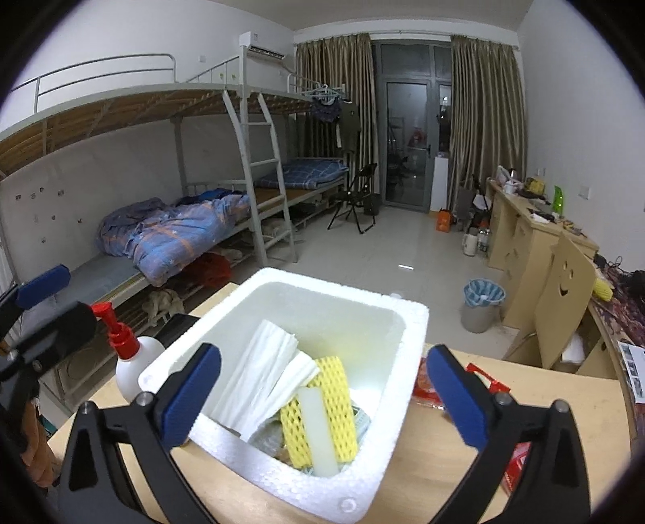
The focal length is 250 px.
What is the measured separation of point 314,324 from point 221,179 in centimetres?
280.8

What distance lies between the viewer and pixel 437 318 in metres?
1.492

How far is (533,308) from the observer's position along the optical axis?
1.162 metres

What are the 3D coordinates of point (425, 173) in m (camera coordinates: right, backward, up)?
(1.447, -3.089, 1.430)

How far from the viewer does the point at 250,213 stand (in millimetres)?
1852

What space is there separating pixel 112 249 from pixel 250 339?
1858 mm

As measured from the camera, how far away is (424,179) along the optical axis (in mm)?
3153

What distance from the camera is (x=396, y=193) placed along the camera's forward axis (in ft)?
11.329

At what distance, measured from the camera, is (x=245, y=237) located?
7.609 feet

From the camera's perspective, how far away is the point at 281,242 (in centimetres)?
254.2

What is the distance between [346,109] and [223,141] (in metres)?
1.581

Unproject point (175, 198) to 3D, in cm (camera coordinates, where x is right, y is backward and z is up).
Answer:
(-147.0, -206.2, 75.1)

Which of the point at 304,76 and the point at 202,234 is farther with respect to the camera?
the point at 304,76

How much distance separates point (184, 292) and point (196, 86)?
140.0 centimetres

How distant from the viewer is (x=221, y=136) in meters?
2.335

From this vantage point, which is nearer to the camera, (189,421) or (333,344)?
(189,421)

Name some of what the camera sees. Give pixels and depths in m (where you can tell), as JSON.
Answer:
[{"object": "yellow foam net", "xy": [343, 407]}, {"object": "pale foam strip", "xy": [320, 431], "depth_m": 0.190}, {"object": "white foam box", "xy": [281, 463], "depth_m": 0.097}, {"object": "pale wooden table", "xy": [524, 403]}]

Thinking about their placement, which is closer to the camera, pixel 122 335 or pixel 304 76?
pixel 122 335
